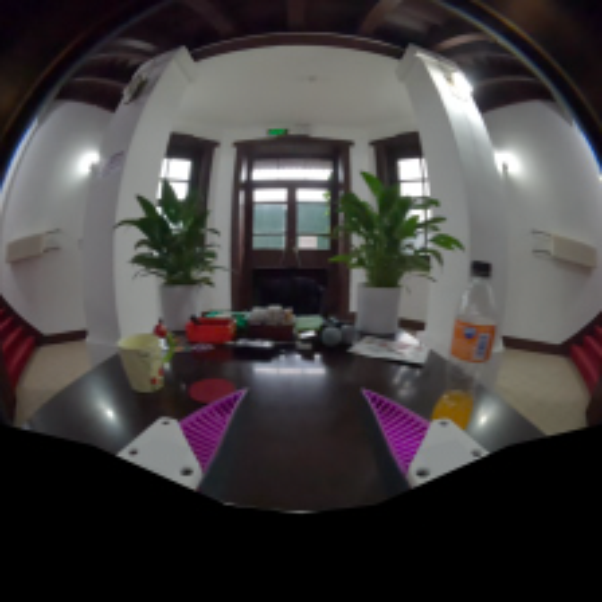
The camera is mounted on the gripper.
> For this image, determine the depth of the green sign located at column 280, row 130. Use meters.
I'd estimate 3.10m.
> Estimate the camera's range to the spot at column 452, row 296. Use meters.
The camera is 1.23m from the spot at column 452, row 296.
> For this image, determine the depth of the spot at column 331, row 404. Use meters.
Close to 0.36m.
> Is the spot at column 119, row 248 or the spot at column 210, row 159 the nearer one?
I'd say the spot at column 119, row 248.
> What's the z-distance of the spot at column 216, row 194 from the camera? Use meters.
Maybe 3.38m.
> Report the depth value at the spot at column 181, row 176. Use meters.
3.21m or so.
